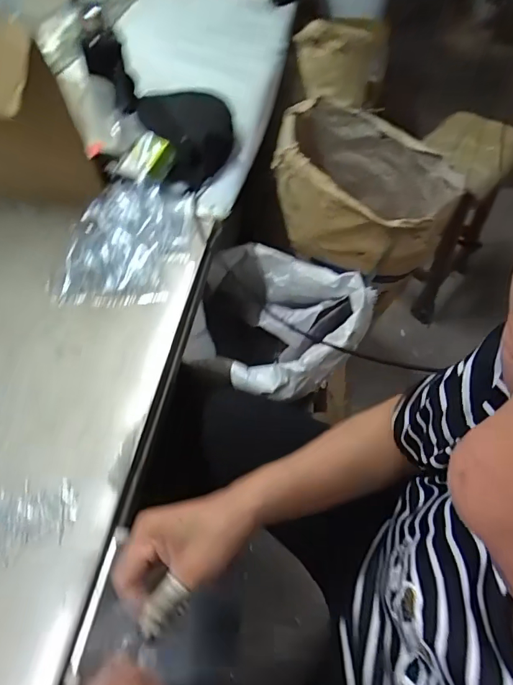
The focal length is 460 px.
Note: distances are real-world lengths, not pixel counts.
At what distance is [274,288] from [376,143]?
50.3 centimetres

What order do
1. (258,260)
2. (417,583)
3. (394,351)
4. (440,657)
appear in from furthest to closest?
(394,351), (258,260), (417,583), (440,657)

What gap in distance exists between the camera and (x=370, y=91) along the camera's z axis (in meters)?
1.82

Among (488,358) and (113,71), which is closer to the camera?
(488,358)

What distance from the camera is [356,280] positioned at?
0.73 meters

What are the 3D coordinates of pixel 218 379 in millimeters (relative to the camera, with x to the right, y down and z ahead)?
(-56, 55, 680)

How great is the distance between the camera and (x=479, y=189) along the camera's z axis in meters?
1.20

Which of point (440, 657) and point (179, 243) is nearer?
point (440, 657)

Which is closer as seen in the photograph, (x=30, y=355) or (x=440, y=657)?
(x=440, y=657)

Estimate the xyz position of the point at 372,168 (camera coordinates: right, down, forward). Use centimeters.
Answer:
(28.2, -42.0, 111.2)

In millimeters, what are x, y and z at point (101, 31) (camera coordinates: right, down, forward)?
(-269, -539, 798)

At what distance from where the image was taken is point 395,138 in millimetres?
1033

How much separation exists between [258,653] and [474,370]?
38.4 cm

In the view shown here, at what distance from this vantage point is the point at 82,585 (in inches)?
15.51

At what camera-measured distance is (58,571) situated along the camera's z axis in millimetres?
397

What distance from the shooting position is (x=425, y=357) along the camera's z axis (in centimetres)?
157.4

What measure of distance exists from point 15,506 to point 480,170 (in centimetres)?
125.2

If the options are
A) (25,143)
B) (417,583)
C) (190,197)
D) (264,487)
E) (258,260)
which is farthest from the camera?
(258,260)

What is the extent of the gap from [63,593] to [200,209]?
0.54 metres

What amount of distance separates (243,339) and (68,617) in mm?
500

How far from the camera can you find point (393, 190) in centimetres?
107.5

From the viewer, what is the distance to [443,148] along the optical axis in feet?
4.28

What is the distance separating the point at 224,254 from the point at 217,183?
0.13 metres
